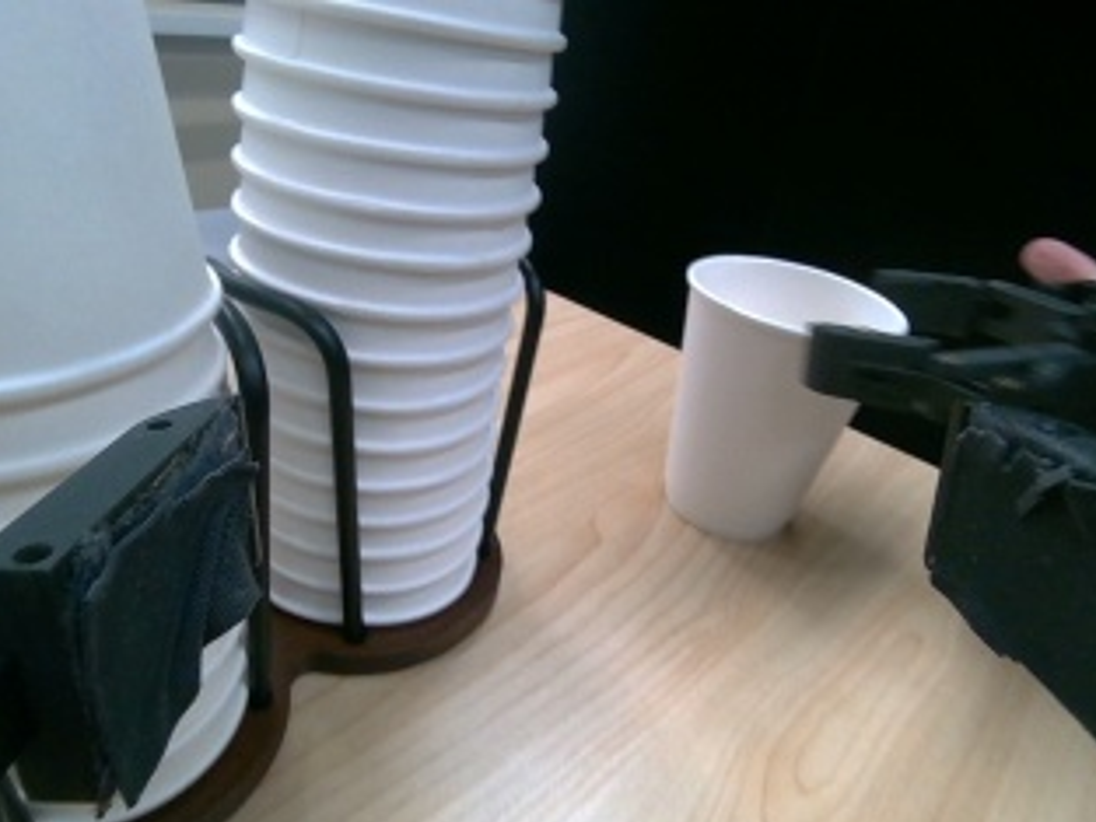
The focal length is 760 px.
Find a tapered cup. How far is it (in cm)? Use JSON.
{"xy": [754, 404], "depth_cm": 30.5}
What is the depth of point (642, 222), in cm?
121.8
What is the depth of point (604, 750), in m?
0.243
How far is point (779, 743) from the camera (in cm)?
25.3
